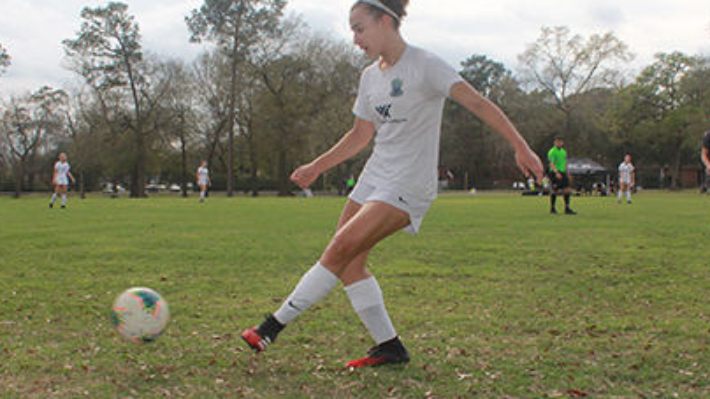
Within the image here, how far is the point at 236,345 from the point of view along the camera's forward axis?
16.3ft

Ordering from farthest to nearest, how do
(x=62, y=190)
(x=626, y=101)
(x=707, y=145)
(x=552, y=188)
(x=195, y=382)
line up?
1. (x=626, y=101)
2. (x=62, y=190)
3. (x=552, y=188)
4. (x=707, y=145)
5. (x=195, y=382)

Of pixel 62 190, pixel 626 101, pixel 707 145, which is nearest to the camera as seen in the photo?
pixel 707 145

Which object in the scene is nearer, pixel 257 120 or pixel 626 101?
pixel 257 120

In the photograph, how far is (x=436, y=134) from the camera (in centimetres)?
436

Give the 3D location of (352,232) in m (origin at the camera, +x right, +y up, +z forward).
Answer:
(-0.02, -0.20, 4.21)

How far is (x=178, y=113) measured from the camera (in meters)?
64.8

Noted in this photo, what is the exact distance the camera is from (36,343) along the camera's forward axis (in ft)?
16.3

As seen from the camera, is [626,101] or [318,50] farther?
[626,101]

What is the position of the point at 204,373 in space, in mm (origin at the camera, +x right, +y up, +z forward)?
(-906, -1050, 4239)

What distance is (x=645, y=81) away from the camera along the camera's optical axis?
74.9 metres

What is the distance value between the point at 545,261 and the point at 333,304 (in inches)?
161

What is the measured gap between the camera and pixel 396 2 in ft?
14.2

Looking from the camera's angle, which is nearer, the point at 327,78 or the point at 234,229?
the point at 234,229

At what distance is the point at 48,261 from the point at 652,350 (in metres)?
8.04

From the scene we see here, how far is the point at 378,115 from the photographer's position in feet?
14.8

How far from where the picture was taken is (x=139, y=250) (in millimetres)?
11123

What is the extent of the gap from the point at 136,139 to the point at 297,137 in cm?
1490

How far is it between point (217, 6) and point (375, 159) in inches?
2100

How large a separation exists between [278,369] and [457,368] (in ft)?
3.66

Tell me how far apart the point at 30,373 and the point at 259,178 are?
244 feet

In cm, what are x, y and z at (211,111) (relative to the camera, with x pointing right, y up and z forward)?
(-1391, 851, 6935)

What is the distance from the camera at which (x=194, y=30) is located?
55563mm
